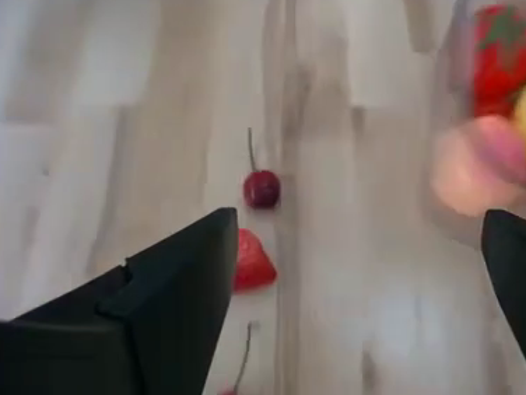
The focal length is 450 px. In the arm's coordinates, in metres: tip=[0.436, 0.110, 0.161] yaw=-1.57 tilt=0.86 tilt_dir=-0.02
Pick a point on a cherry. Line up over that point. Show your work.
Cherry: pixel (263, 181)
Where the gripper would land: (336, 323)
Error right in the picture: about -0.040 m
Error up in the picture: about 0.071 m
Picture right, in the arm's axes = (cos(yaw), sin(yaw)) = (cos(-1.57), sin(-1.57)) = (0.001, -1.000)
Picture up, in the arm's axes = (-sin(yaw), cos(yaw)) = (1.000, 0.001)
Move = error right * picture right + error up * picture up = -0.040 * (0.001, -1.000) + 0.071 * (1.000, 0.001) = (0.071, 0.040) m
New position = tip + move = (0.436, 0.110) + (0.071, 0.040) = (0.507, 0.150) m
Length of the move = sqrt(0.071^2 + 0.040^2) = 0.081 m
Lined up before moving (within 0.02 m)? 0.081 >= 0.02, so no
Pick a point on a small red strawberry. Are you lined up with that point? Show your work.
Small red strawberry: pixel (256, 272)
Where the gripper would land: (336, 323)
Error right in the picture: about -0.041 m
Error up in the picture: about 0.022 m
Picture right, in the arm's axes = (cos(yaw), sin(yaw)) = (cos(-1.57), sin(-1.57)) = (0.001, -1.000)
Picture up, in the arm's axes = (-sin(yaw), cos(yaw)) = (1.000, 0.001)
Move = error right * picture right + error up * picture up = -0.041 * (0.001, -1.000) + 0.022 * (1.000, 0.001) = (0.022, 0.041) m
New position = tip + move = (0.436, 0.110) + (0.022, 0.041) = (0.458, 0.151) m
Length of the move = sqrt(0.022^2 + 0.041^2) = 0.047 m
Lined up (within 0.02 m)? 0.047 >= 0.02, so no
